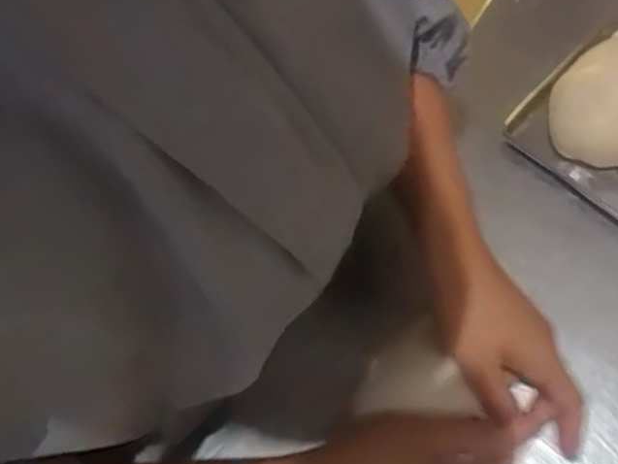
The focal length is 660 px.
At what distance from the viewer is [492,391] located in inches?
14.79

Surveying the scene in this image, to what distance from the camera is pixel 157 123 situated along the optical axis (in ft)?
0.678

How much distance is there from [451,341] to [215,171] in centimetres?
21.5

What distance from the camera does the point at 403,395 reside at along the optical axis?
385 millimetres

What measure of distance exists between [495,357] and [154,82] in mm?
257

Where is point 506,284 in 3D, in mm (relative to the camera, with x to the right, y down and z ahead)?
(121, 33, 389)

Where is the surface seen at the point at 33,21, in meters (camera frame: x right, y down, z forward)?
(-0.063, -0.051, 0.180)

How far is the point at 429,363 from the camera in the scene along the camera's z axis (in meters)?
0.391

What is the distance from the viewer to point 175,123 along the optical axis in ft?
0.691

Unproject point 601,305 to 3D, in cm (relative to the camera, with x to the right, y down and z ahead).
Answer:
(21.6, 5.5, 45.6)

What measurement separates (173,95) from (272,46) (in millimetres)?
40

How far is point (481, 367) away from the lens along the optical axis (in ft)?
1.240

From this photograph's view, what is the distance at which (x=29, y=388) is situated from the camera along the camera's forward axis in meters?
0.255

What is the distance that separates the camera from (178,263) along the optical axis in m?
0.232

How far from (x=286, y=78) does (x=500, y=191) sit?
30.9 centimetres

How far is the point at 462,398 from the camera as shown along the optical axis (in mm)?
378
